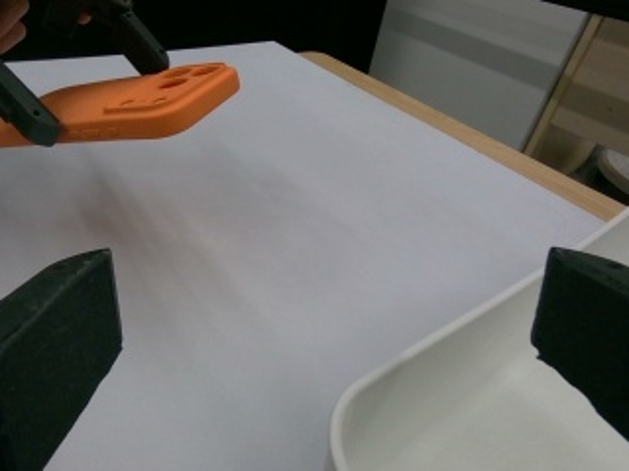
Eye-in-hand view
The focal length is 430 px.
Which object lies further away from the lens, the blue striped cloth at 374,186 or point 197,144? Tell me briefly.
I can't spot any blue striped cloth.
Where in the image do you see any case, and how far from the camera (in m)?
114,101, 0.212 m
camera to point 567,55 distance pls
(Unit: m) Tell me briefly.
The depth is 1.288 m.
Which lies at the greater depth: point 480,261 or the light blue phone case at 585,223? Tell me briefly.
I can't spot any light blue phone case.
